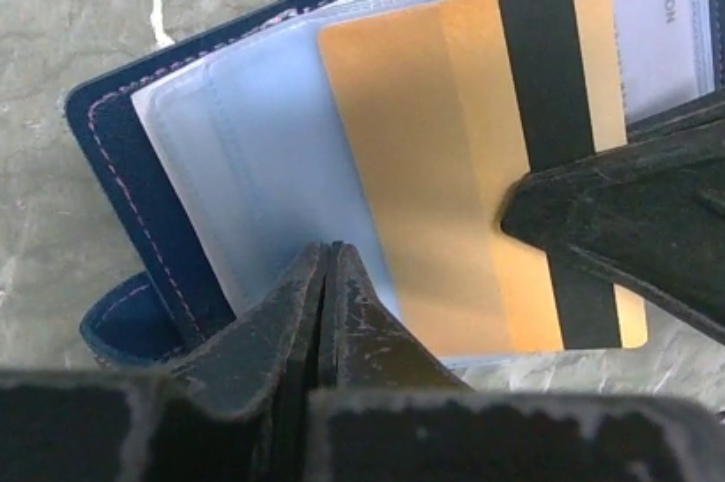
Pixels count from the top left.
1. How far from the tips of my gripper is the card holder at (236, 173)? A rough figure will do.
3 centimeters.
2. Do we move right or left to line up with the tan-gold credit card at (439, 138)?
Right.
